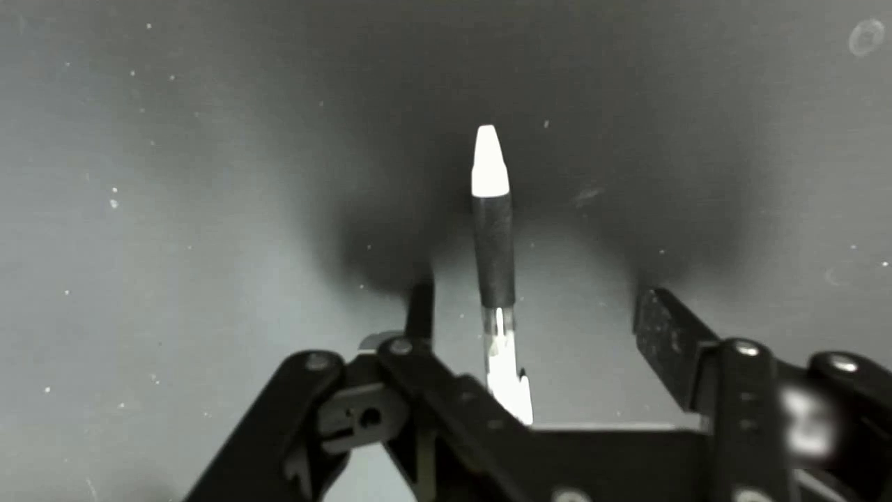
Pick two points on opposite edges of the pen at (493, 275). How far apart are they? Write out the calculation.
Physical size ≈ 1.1 cm
Edge pixels: (478, 277), (514, 274)
Apparent size = sqrt((514 - 478)^2 + (277 - 274)^2) = 36 px
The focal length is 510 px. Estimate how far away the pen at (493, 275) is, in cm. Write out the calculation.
Depth = focal length * physical size / apparent size = 510 * 1.1 / 36 = 15.6 cm
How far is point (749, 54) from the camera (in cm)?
15.0
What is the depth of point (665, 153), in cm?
15.6
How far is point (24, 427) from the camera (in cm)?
17.0
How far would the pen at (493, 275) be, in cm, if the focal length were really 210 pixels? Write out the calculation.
Depth = focal length * physical size / apparent size = 210 * 1.1 / 36 = 6.4 cm
